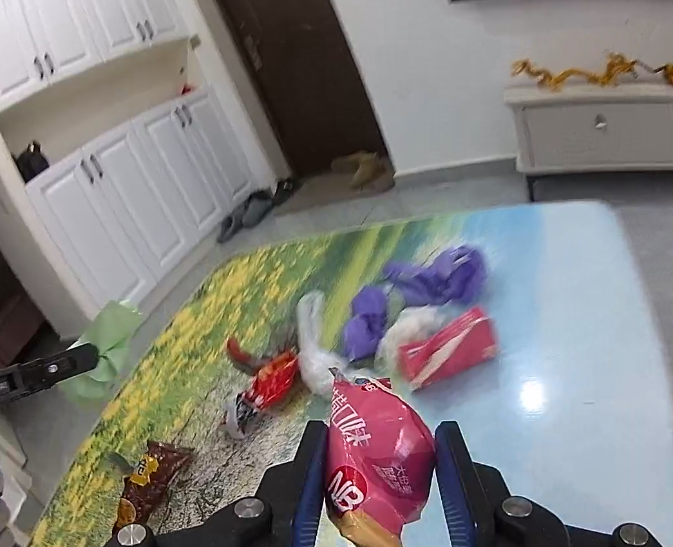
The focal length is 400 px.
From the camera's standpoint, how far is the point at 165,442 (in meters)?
0.31

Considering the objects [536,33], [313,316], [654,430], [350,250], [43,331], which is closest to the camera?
[654,430]

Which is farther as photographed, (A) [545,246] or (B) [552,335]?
(A) [545,246]

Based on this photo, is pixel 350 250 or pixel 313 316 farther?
pixel 350 250

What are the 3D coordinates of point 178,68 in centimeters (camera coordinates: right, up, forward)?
(-111.2, 143.9, 232.8)

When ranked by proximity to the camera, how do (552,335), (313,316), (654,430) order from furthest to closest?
(313,316) > (552,335) > (654,430)

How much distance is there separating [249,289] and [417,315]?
0.936 feet

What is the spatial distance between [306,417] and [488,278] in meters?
0.20

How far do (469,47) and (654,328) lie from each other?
1.55 meters

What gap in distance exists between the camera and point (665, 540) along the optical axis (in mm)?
111

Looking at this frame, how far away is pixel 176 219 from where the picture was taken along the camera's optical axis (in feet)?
6.92

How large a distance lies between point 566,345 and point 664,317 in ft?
2.53

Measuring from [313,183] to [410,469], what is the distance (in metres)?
2.59

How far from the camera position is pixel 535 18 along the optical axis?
1.18m

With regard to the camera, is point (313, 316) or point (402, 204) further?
point (402, 204)

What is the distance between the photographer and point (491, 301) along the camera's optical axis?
0.32 meters

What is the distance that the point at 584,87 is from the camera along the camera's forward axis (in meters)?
1.14

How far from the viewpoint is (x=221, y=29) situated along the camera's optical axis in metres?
2.22

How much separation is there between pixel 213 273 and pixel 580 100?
126.6 centimetres

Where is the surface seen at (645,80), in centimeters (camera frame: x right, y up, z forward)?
(113.8, 81.5, 105.1)

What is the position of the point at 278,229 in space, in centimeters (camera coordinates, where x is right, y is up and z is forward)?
(-31.6, 24.5, 214.5)

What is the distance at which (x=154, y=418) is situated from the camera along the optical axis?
0.38m

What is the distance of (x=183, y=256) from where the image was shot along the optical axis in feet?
6.97
